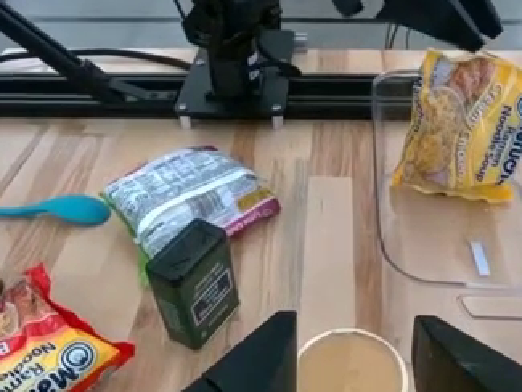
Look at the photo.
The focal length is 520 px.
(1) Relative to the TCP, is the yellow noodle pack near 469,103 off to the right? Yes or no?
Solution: yes
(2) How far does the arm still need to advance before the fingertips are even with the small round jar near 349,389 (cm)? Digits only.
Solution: 12
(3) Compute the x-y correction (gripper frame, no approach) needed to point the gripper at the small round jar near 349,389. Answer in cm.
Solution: 1 right, 10 down
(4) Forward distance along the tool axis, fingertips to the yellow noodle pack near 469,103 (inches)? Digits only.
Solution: 15
